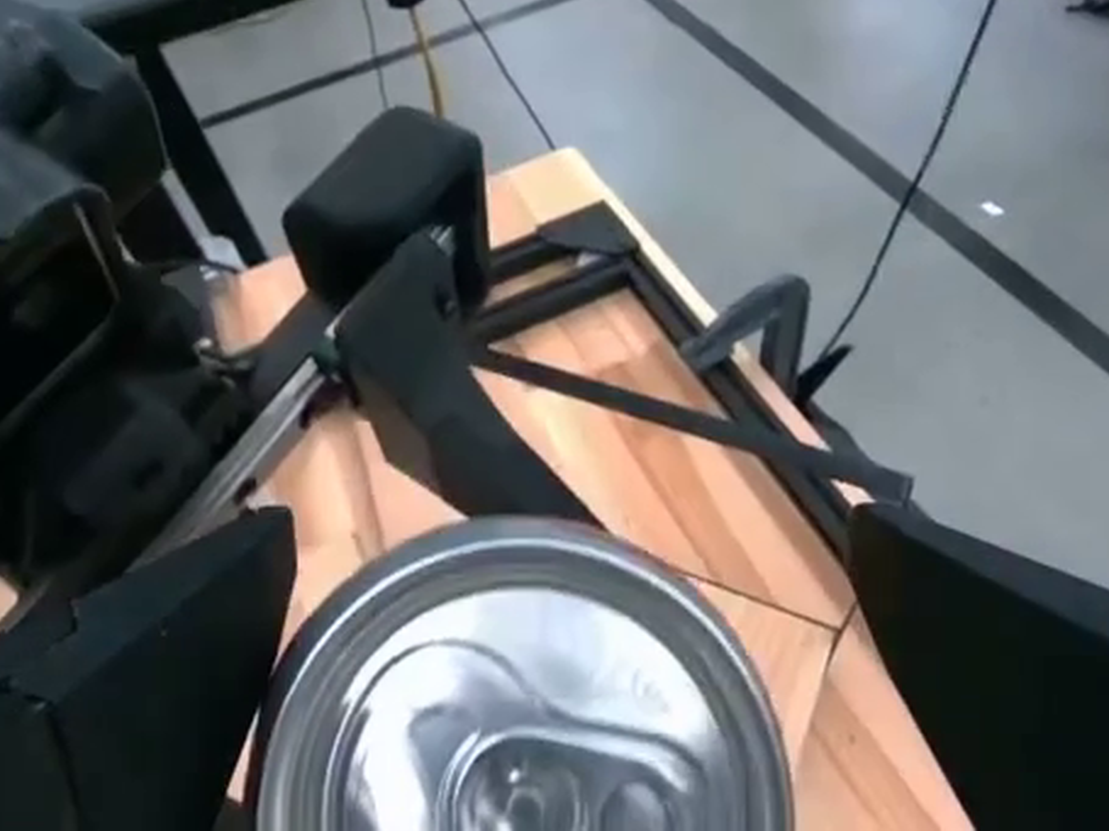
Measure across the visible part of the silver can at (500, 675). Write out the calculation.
Actual span ~ 5.1 cm
Edges: (276, 675), (756, 675)
Span in the image = 756 - 276 = 480 px
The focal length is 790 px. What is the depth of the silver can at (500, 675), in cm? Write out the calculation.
Distance from the camera = focal length * actual span / span in the image = 790 * 5.1 / 480 = 8.4 cm
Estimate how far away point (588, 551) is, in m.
0.089
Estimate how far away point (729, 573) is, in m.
0.448
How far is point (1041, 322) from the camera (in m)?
1.527
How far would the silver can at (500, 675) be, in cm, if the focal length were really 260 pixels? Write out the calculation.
Distance from the camera = focal length * actual span / span in the image = 260 * 5.1 / 480 = 2.8 cm
